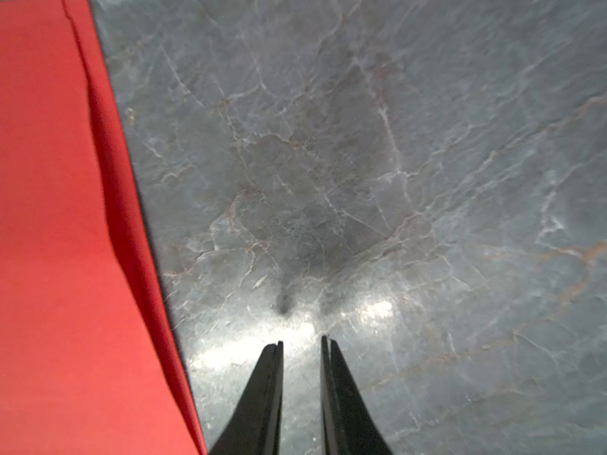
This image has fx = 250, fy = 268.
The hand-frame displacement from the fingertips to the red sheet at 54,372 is 4.8 in to the left, 1.3 in down and 0.7 in forward.
